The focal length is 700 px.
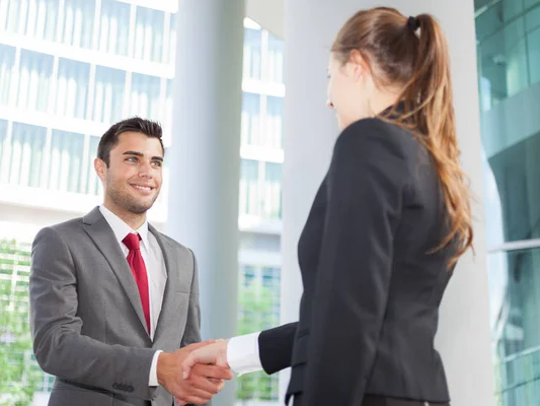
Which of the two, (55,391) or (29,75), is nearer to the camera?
(55,391)

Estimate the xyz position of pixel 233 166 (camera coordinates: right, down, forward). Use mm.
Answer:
(-245, -242, 4733)

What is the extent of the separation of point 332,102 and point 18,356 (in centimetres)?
1857

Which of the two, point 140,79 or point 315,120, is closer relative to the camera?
point 315,120

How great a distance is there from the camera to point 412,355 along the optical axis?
4.68 feet

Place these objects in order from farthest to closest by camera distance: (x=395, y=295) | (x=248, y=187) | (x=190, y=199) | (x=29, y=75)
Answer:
(x=248, y=187), (x=29, y=75), (x=190, y=199), (x=395, y=295)

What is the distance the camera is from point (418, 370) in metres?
1.43

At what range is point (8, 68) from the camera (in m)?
22.3

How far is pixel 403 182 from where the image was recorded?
144cm

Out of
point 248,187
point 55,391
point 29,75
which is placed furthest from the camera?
point 248,187

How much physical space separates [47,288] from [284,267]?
86 cm

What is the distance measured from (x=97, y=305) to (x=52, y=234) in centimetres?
32

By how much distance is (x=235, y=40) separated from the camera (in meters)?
4.86

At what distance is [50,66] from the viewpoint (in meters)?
22.9

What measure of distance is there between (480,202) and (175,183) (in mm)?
2668

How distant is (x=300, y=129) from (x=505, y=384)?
2.73 metres

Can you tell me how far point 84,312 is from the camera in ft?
8.32

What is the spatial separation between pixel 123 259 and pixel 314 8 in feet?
3.94

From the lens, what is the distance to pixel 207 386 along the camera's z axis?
8.12 feet

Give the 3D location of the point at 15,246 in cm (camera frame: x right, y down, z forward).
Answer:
(-650, 110, 1804)

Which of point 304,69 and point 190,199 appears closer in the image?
point 304,69

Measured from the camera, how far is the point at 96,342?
2.45 meters

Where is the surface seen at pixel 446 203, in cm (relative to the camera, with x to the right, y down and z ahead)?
(38, 0, 153)
